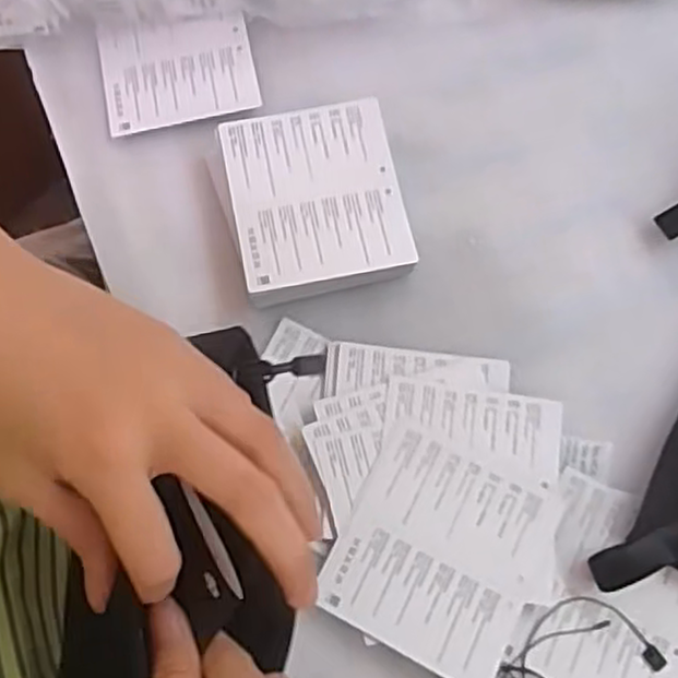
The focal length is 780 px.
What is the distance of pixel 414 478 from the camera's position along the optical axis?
401 mm

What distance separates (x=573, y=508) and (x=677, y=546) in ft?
0.159

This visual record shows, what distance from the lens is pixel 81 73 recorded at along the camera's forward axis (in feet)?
1.475

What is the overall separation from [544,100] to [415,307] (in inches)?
6.11

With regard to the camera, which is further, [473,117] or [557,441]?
[473,117]

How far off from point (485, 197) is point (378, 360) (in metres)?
0.116

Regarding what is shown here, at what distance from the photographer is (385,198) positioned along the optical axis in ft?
1.381

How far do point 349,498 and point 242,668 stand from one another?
0.136 m

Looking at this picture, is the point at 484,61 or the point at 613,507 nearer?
the point at 613,507

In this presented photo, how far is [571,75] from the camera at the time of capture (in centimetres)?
47.4

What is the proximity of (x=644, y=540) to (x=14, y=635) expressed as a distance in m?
0.287

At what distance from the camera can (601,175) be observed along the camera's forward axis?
46.0cm

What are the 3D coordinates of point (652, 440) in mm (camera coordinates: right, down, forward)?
(160, 50, 422)

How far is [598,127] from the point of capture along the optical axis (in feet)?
1.538

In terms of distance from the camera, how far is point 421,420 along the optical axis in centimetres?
40.9

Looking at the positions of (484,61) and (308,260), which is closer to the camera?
(308,260)

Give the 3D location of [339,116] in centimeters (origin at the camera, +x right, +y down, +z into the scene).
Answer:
(-0.1, -12.5, 42.8)

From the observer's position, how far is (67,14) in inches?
17.62

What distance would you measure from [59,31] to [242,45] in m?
0.111

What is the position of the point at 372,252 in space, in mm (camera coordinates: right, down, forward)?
(17, -47, 410)

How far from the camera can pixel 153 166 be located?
1.466 feet
